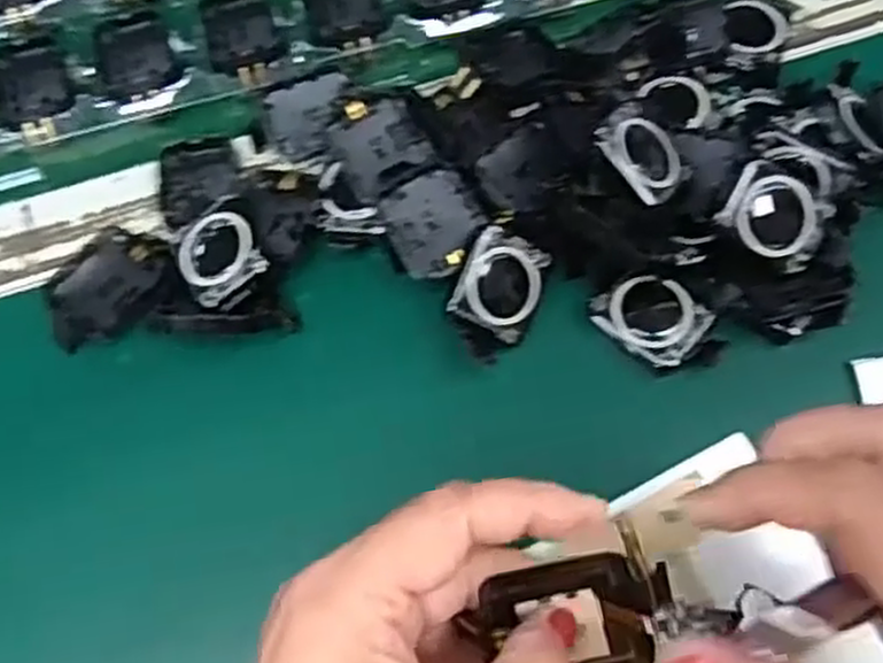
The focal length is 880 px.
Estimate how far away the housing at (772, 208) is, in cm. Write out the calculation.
Edges: (733, 189), (822, 243)
True span ≈ 3.7 cm
Span in pixels = √((822 - 733)² + (243 - 189)²) = 104 px
Depth = focal length × true span / span in pixels = 880 × 3.7 / 104 = 31.3 cm
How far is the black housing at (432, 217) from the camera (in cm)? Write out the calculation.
Edges: (401, 184), (457, 272)
True span ≈ 3.9 cm
Span in pixels = √((457 - 401)² + (272 - 184)²) = 104 px
Depth = focal length × true span / span in pixels = 880 × 3.9 / 104 = 33.0 cm
